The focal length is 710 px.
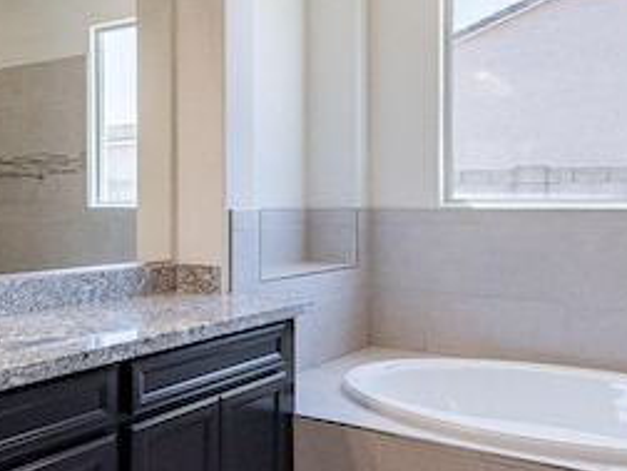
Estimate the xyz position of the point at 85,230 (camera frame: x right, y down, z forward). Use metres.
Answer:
(-0.75, -0.02, 2.28)

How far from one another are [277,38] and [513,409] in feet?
6.11

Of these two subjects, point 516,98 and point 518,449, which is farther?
point 516,98

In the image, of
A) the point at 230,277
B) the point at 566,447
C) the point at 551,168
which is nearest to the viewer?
the point at 566,447

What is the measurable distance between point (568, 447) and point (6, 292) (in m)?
1.59

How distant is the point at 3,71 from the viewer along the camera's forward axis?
81.1 inches

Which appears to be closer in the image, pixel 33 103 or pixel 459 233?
pixel 33 103

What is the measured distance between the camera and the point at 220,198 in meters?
2.45

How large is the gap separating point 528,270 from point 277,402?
4.34 feet

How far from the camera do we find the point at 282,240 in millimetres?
3252

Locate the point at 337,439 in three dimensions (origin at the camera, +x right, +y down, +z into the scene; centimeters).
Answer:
(7, 63, 229)

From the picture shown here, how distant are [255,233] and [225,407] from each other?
31.1 inches

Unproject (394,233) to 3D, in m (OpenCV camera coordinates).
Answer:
(0.36, -0.02, 3.33)

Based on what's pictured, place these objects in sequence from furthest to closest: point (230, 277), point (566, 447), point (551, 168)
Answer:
point (551, 168) > point (230, 277) > point (566, 447)

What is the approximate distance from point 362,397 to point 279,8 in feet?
5.88

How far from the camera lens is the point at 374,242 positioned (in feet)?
11.1

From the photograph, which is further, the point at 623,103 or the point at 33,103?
the point at 623,103

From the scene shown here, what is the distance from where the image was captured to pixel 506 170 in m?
3.15

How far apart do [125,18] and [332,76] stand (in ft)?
3.98

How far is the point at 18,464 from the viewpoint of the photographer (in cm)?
142

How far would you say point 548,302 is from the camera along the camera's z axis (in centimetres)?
300

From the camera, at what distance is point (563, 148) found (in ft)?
9.94

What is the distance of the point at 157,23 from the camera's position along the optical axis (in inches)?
97.1
